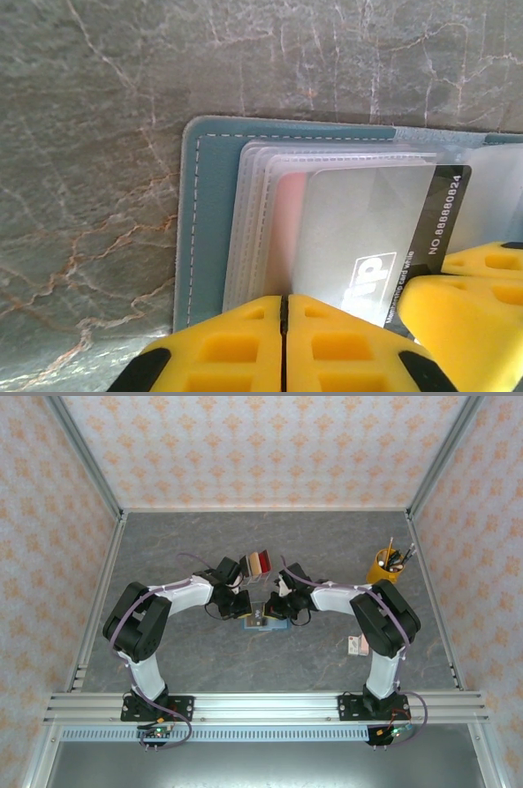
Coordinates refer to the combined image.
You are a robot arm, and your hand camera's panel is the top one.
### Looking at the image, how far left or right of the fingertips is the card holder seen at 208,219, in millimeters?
Roughly 18 millimeters left for the card holder seen at 208,219.

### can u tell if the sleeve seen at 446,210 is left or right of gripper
Right.

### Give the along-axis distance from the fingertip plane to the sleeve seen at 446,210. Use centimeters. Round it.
2 centimeters along the approach axis.

